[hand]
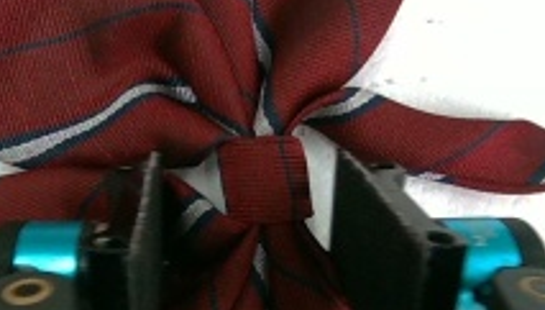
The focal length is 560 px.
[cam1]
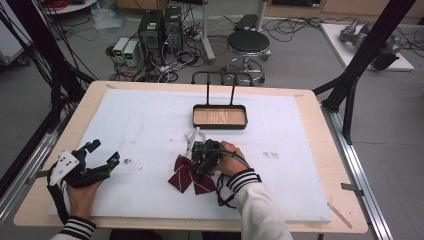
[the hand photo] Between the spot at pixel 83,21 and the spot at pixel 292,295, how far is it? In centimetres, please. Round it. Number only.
7
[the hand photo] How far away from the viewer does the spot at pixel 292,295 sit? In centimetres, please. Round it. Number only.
9
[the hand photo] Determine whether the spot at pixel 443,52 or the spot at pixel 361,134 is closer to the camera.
spot at pixel 361,134
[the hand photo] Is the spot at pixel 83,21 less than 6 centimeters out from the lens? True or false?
False.
